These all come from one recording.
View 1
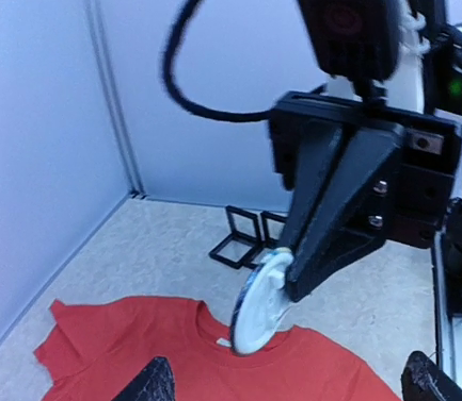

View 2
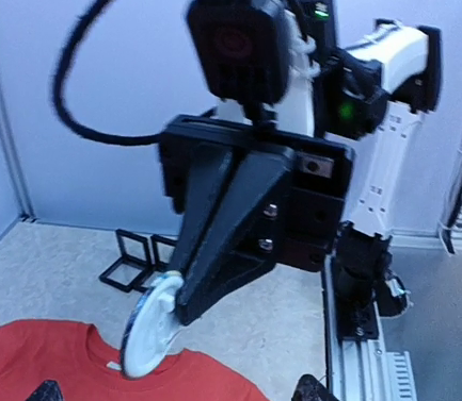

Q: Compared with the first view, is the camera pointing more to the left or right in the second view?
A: Right.
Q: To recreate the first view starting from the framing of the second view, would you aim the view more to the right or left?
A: Left.
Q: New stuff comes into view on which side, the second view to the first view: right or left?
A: Left.
